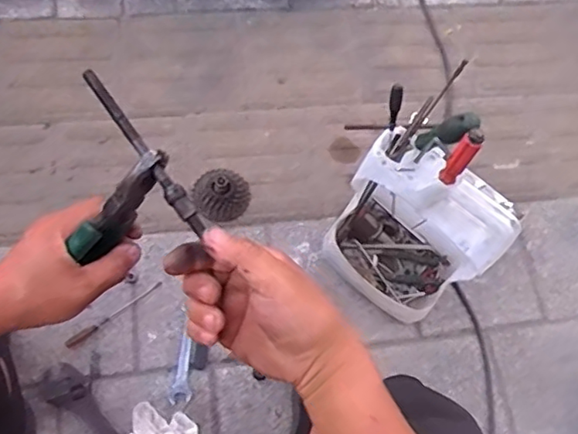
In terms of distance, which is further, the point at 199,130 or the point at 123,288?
the point at 199,130

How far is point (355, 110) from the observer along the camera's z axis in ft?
4.05

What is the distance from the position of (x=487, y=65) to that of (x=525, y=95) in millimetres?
107

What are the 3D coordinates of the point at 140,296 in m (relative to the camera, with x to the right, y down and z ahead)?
(-0.260, 0.139, 1.014)

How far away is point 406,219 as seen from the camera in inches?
37.00

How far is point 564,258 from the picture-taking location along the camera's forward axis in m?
1.16

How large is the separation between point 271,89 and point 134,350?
591 millimetres

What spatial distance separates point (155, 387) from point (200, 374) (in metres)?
0.08

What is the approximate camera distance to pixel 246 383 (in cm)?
99.0

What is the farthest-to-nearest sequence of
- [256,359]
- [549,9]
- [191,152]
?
[549,9] → [191,152] → [256,359]

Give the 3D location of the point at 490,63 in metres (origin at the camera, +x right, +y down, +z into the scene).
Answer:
(0.451, -0.343, 1.305)

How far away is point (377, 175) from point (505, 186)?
503mm

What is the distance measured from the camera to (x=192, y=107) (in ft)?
3.88

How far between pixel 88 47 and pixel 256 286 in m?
0.94

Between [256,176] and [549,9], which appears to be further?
[549,9]

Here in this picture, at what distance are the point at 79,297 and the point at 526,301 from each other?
885 mm

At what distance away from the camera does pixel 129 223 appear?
1.671ft

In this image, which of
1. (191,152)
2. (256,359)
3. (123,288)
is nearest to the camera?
(256,359)

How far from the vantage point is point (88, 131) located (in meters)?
1.12

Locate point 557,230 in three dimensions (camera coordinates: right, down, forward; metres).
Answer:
(0.545, 0.028, 1.184)

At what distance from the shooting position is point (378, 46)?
128.7cm

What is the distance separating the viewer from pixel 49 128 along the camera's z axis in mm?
1112
